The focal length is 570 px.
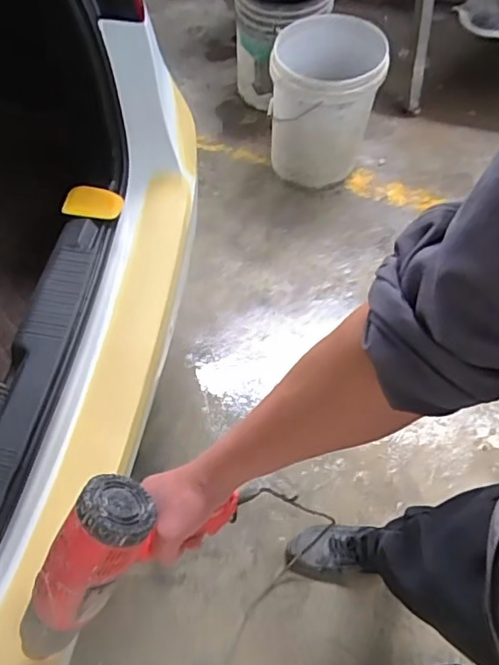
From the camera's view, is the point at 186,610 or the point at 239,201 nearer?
the point at 186,610

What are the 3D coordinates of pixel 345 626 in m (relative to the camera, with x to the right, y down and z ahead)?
(0.205, 0.634, 1.198)

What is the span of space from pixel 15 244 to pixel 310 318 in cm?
88.3

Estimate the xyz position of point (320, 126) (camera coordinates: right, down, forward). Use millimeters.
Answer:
(195, -584, 1782)

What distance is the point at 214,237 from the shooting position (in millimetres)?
1902

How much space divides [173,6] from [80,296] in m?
2.170

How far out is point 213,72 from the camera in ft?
7.709

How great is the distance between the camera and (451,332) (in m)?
0.324

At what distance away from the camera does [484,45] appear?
7.676 ft

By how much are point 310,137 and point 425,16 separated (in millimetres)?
742

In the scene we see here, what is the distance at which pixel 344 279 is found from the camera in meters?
1.766

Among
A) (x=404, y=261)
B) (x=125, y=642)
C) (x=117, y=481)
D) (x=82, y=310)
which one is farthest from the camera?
(x=125, y=642)

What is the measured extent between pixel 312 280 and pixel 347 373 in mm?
1375

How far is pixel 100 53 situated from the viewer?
3.143 feet

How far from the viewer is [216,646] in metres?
1.174

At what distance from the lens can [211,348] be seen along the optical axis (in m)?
1.614

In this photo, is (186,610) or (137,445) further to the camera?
(186,610)

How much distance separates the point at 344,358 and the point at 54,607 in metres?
0.364

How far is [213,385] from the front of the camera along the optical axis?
1.509m

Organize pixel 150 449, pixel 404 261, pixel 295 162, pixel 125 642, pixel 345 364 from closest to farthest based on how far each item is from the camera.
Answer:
pixel 404 261, pixel 345 364, pixel 125 642, pixel 150 449, pixel 295 162

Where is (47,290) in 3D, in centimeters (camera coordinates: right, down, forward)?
(-30.3, -6.1, 83.9)

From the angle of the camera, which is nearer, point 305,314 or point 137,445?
point 137,445

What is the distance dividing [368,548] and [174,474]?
79.1 centimetres
